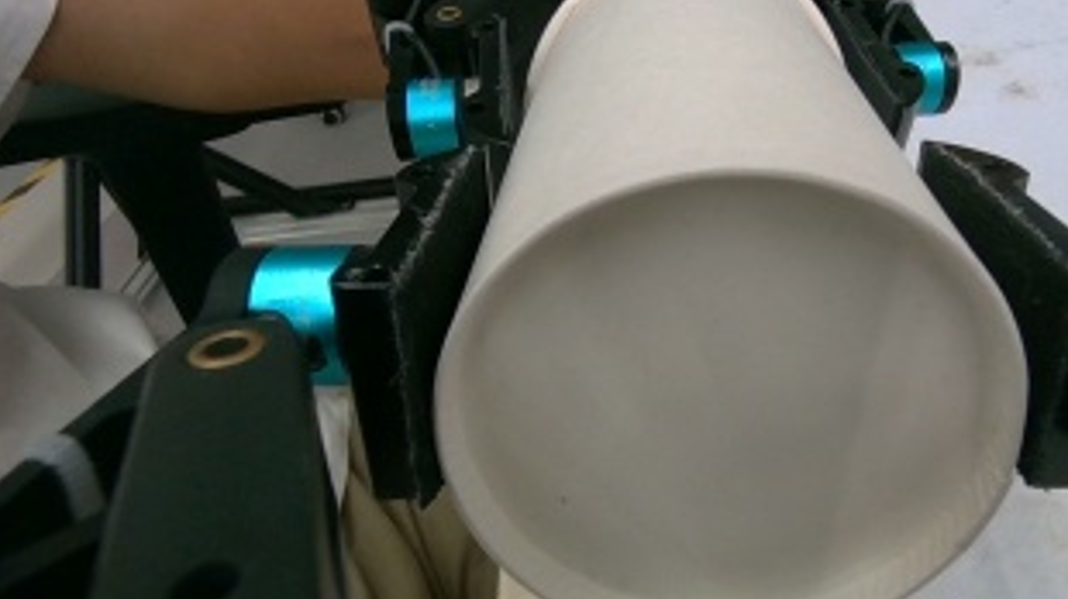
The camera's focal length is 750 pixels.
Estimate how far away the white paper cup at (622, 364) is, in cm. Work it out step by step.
Actual size ≈ 5.4 cm
Endpoints: (448, 477), (914, 177)
Size in pixels = √((914 - 448)² + (477 - 177)²) = 554 px
Distance = focal length · actual size / size in pixels = 750 · 5.4 / 554 = 7.3 cm
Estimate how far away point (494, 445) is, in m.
0.08
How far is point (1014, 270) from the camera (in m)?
0.08
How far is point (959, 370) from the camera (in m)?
0.07
